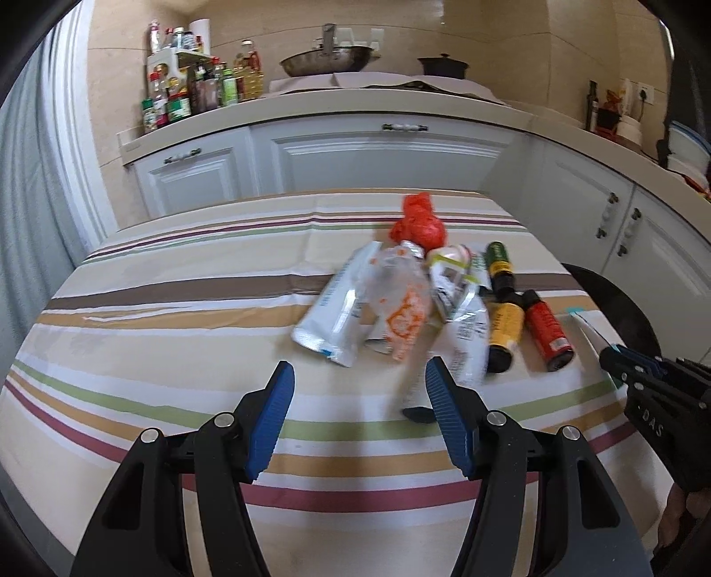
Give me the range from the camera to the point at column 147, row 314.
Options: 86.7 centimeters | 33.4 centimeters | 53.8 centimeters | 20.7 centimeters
20.7 centimeters
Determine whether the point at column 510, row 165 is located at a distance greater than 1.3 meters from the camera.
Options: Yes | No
No
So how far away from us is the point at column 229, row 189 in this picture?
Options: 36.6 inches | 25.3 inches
25.3 inches
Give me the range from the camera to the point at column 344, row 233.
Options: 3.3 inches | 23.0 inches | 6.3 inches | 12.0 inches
12.0 inches
